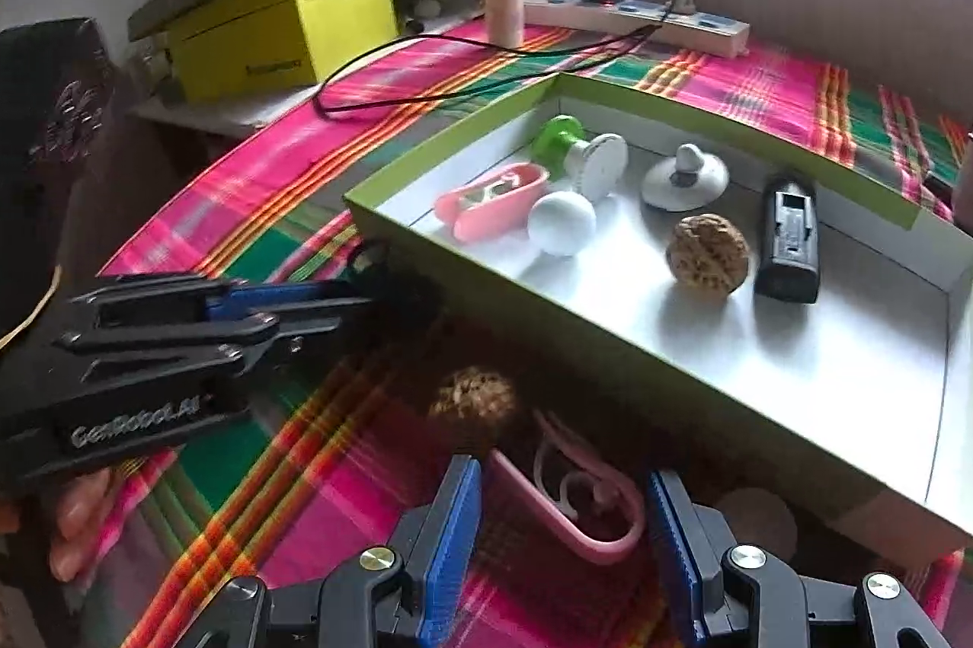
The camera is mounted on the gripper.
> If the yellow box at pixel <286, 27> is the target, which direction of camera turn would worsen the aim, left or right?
Right
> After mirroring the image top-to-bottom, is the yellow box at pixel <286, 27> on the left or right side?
Left
